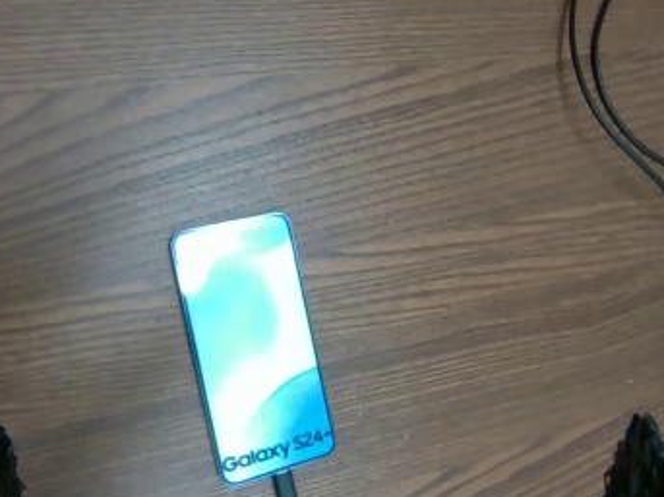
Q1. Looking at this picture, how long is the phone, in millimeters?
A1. 157mm

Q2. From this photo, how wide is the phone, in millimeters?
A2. 74mm

